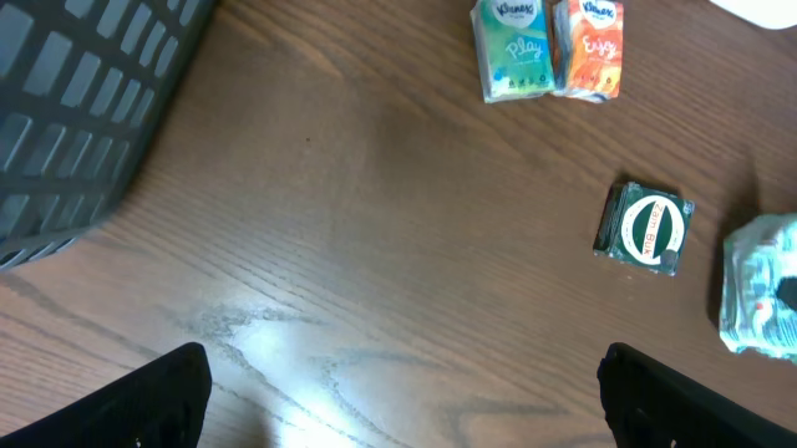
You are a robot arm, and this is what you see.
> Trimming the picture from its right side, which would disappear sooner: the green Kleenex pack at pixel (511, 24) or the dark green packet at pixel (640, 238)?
the dark green packet
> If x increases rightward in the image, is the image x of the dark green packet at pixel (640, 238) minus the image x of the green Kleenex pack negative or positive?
positive
